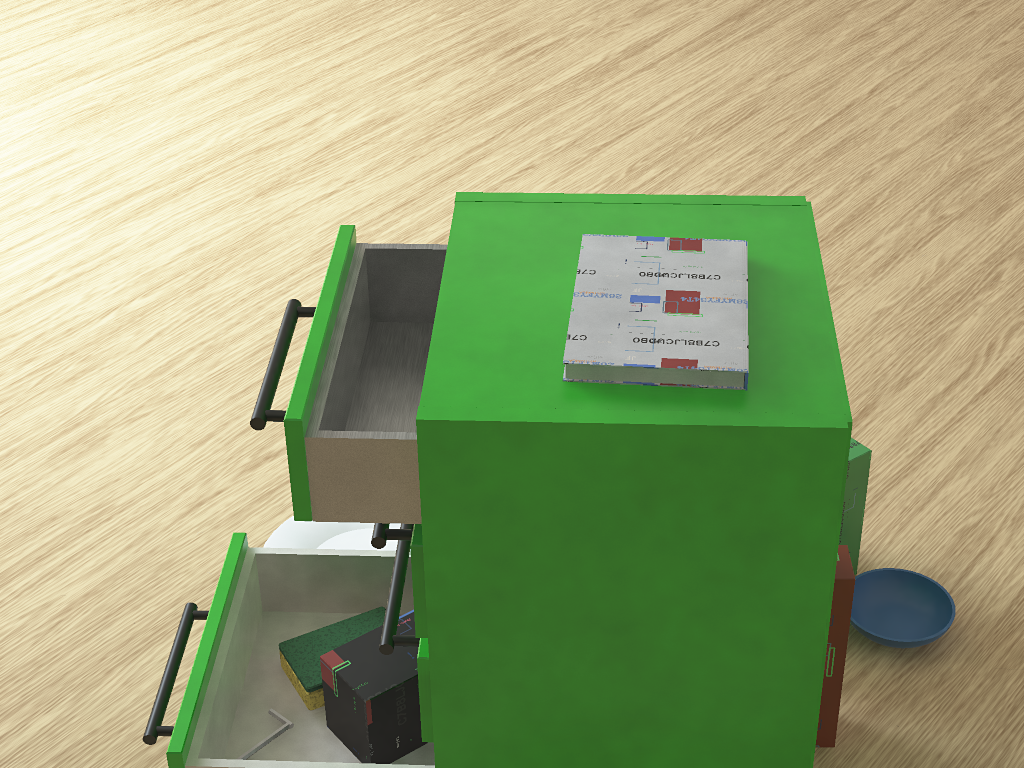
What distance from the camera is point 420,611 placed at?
119.2cm

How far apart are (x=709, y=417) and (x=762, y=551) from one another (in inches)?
4.18

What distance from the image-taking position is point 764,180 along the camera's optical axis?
2477 millimetres

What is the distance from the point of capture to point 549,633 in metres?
1.167

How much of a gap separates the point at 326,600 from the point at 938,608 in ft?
1.971

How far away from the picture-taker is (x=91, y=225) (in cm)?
239.4

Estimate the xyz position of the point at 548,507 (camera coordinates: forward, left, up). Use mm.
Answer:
(1108, -23, -79)

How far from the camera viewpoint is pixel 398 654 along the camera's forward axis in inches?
54.00

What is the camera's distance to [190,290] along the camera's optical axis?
2.242 m

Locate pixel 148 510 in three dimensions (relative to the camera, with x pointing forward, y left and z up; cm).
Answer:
(185.5, 38.9, -13.5)

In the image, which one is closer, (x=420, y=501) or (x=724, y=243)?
(x=420, y=501)

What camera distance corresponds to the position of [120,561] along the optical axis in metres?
1.784

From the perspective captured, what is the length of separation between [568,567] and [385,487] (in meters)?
0.131

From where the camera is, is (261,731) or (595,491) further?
(261,731)

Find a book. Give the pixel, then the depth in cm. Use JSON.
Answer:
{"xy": [659, 313], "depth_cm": 115.1}

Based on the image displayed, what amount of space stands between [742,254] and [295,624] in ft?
1.822

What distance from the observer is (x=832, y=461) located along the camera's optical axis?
3.530 feet

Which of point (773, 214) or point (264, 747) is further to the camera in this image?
point (264, 747)

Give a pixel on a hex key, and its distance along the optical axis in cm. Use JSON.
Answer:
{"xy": [270, 736], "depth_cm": 140.1}
